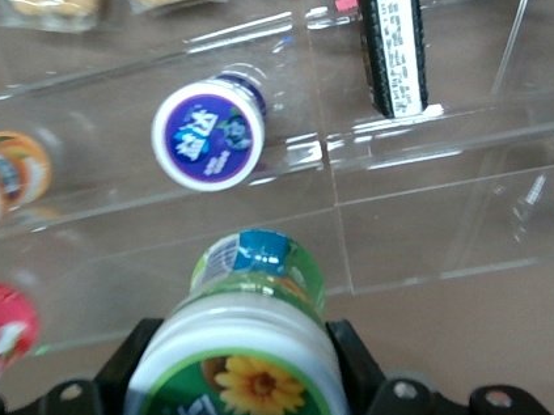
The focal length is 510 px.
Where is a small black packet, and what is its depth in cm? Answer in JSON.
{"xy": [388, 1], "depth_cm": 25.9}
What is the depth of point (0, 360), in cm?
26.4
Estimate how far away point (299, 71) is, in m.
0.406
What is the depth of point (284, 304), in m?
0.130
